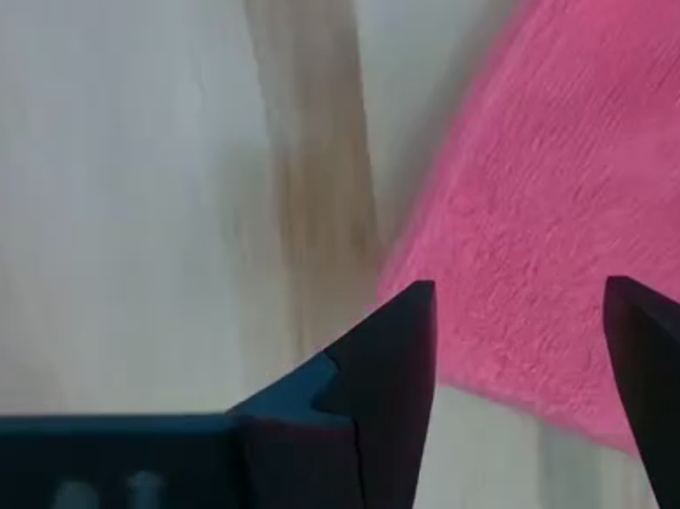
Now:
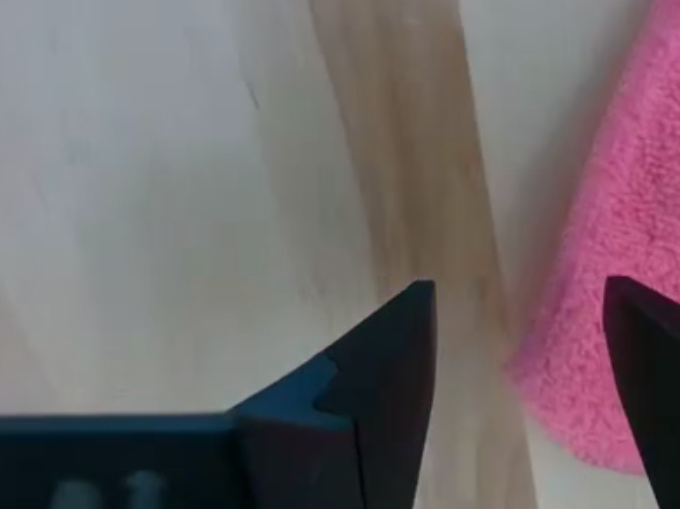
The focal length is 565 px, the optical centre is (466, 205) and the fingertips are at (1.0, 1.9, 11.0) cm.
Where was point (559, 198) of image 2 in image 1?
[423, 167]
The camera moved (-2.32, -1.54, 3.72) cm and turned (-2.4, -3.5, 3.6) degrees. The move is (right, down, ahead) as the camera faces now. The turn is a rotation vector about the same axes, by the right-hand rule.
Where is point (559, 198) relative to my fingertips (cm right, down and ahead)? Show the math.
Same point in image 1: (423, 167)
Lens distortion: small
Without the rotation = (423, 167) rotated by (2.4, 3.5, -3.6) degrees = (454, 145)
Disparity in x = 454 - 559 = -105 px
Pixels from centre = 454 - 466 = -12 px
Depth = (focal length · move right - pixels from centre · move ahead) / disparity = (565 · (-2.32) - (-12) · 3.72) / (-105) = (-1310.8 - (-44.64)) / (-105) = -1266.16 / (-105) = 12.1 cm
Right of the camera = (x - centre x) · depth / focal length = (559 - 466) · 12.1 / 565 = 2.0 cm
Down from the camera = (y - centre y) · depth / focal length = (198 - 205) · 12.1 / 565 = -0.1 cm
Offset = (right, down, depth) - fingertips = (2.0, -0.1, 12.1) - (1.0, 1.9, 11.0) = (1.0, -2.0, 1.1) cm
Is that point where the fingertips would close? no
